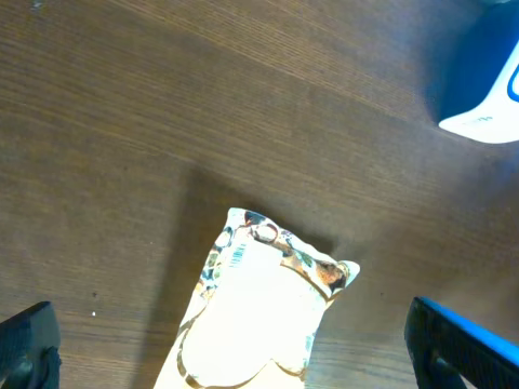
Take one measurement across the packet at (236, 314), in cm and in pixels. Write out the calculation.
Real size ≈ 11.8 cm
Endpoints: (192, 293), (310, 350)
Size in the image = √((310 − 192)² + (350 − 293)²) = 131 px
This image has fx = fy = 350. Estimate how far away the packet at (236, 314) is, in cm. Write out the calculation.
Depth = focal length × real size ÷ size in the image = 350 × 11.8 ÷ 131 = 31.5 cm
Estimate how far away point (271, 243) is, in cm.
30.5
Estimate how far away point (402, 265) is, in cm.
37.3
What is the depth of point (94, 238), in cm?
28.4
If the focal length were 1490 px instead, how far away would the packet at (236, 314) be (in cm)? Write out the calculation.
Depth = focal length × real size ÷ size in the image = 1490 × 11.8 ÷ 131 = 134.2 cm
